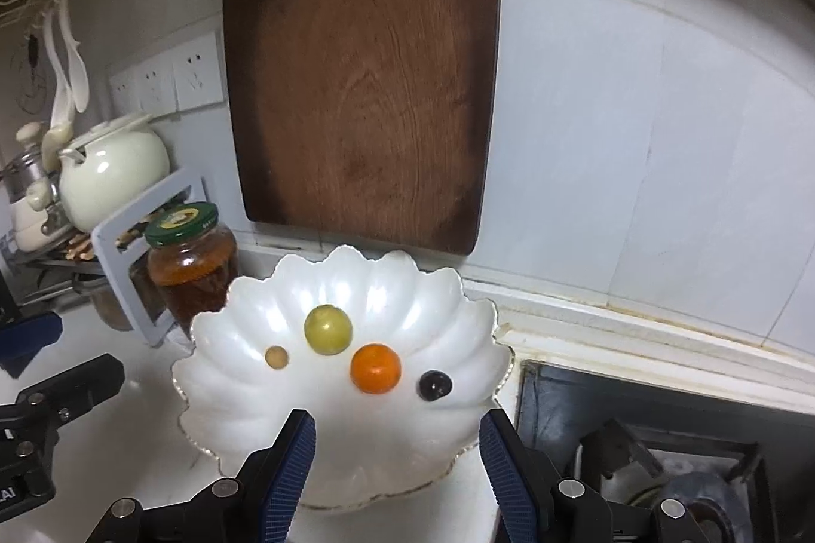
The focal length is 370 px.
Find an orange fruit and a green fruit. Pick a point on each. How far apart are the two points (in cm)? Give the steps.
Orange fruit: pixel (375, 368), depth ≈ 31.2 cm
Green fruit: pixel (327, 329), depth ≈ 34.4 cm
Offset across the image ≈ 5.7 cm
Depth offset = 34.4 - 31.2 = 3.2 cm
Straight-line distance = √(offset across the image² + depth offset²) = √(5.7² + 3.2²) = 6.5 cm
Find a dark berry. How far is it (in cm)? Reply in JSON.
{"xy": [435, 384], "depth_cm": 30.9}
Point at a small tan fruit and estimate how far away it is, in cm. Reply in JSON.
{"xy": [276, 356], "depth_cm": 35.7}
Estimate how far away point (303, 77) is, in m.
0.278
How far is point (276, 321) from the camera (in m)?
0.378
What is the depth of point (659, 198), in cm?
26.7
